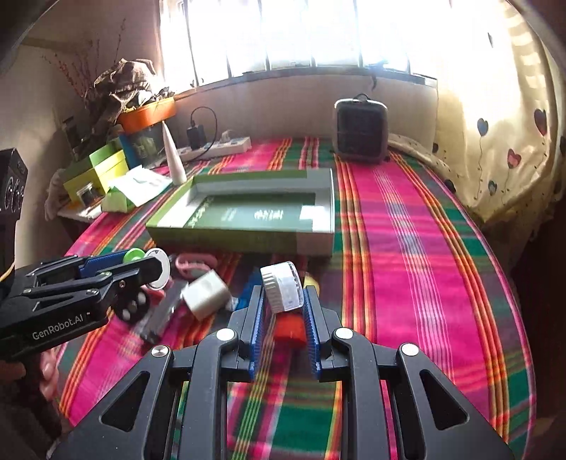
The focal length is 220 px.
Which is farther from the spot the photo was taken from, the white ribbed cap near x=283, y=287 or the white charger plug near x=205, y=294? The farther one is the white charger plug.
